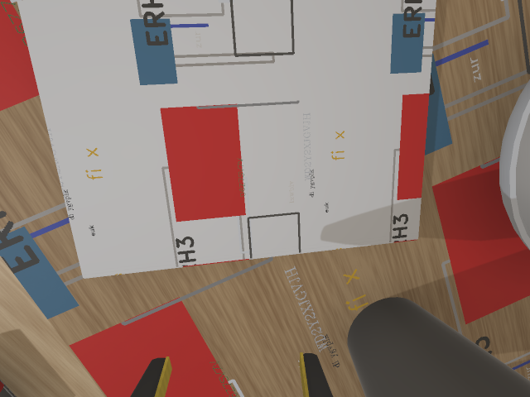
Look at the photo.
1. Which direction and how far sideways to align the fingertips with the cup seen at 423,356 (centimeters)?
right by 8.1
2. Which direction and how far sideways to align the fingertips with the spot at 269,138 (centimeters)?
right by 1.3
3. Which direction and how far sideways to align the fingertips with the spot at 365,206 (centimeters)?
right by 6.4
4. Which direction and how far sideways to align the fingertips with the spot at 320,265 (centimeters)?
right by 4.3
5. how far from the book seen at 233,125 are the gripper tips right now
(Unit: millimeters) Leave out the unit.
96
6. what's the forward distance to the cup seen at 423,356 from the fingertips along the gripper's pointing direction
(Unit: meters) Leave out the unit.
0.023
